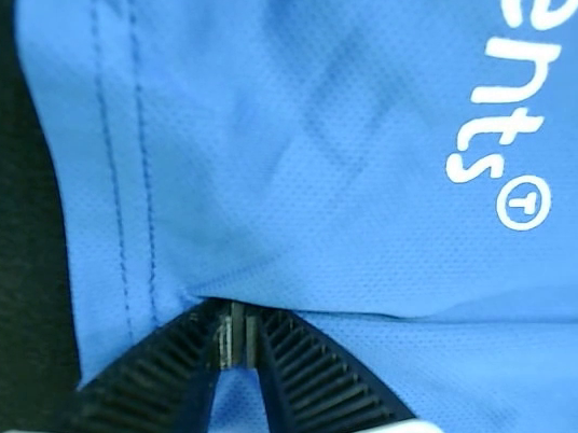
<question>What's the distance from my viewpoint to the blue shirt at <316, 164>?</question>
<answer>105mm</answer>
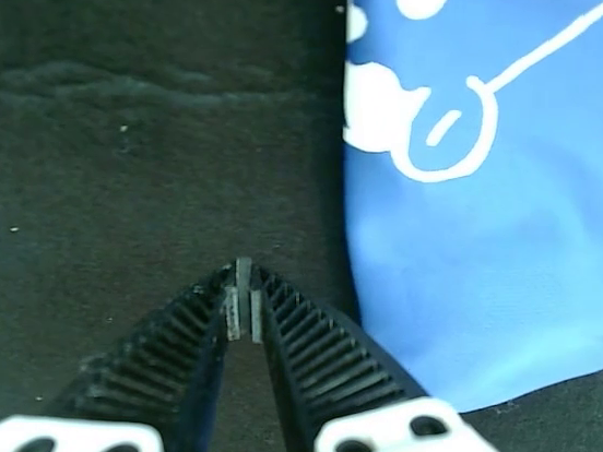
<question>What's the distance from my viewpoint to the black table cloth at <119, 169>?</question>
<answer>145mm</answer>
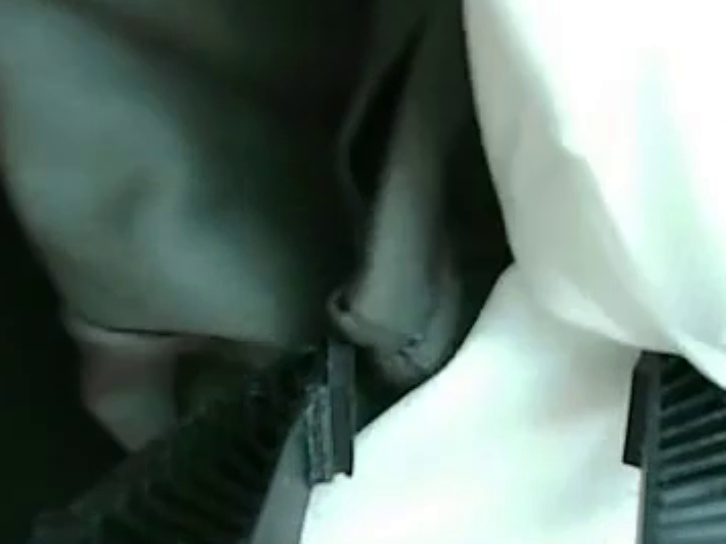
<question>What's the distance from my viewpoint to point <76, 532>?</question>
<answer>90mm</answer>
